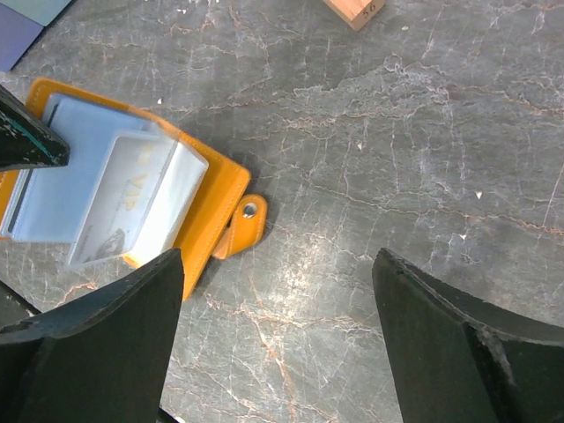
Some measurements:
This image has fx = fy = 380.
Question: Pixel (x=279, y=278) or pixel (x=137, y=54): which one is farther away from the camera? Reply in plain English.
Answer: Pixel (x=137, y=54) is the more distant one.

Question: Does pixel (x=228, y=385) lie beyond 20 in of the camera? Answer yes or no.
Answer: no

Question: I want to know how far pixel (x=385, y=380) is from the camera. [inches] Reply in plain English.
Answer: 8.4 in or so.

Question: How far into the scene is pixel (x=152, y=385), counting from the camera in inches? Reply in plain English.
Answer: 4.4 in.

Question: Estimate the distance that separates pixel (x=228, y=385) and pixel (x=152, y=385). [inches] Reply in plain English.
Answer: approx 6.2 in

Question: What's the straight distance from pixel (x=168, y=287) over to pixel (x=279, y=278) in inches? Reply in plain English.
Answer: They're about 5.0 in apart.

